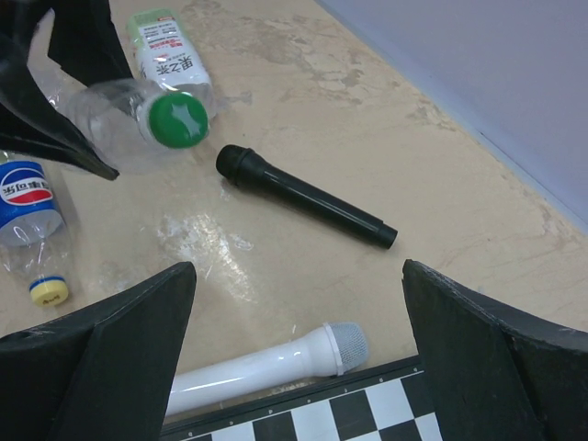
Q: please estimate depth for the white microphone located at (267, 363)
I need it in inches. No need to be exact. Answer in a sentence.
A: Relative to the camera, the white microphone located at (267, 363) sits at a depth of 13 in.
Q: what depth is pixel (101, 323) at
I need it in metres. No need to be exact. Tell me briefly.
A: Pixel (101, 323) sits 0.08 m from the camera.
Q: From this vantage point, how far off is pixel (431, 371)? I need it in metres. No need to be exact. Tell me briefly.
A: Pixel (431, 371) has a depth from the camera of 0.12 m.
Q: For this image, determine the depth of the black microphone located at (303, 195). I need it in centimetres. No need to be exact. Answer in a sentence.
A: The black microphone located at (303, 195) lies at roughly 43 cm from the camera.
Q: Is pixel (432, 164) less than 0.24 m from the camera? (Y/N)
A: N
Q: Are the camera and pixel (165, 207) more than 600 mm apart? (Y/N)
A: N
